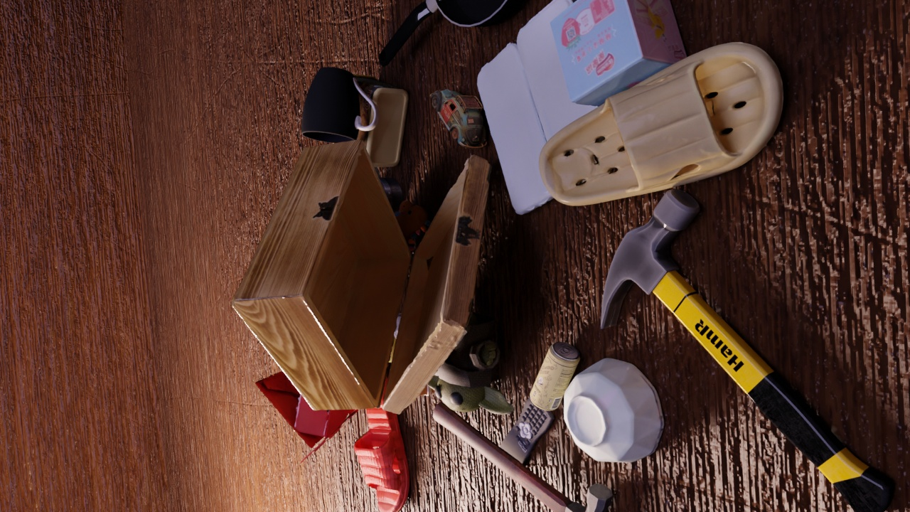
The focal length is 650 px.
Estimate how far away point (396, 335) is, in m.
1.000
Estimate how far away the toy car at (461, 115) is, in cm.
87.7
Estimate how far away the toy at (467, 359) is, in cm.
90.2
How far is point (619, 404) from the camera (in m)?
0.691
